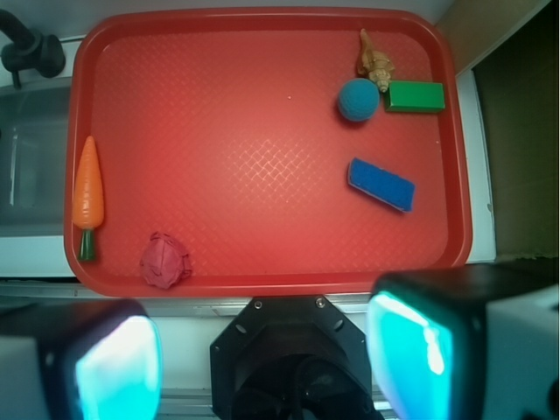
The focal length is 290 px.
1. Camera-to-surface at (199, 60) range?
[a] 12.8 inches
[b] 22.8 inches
a
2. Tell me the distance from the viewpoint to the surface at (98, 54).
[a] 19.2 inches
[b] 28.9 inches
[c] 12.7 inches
c
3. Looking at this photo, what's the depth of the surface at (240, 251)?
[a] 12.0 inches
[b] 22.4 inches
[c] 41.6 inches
a
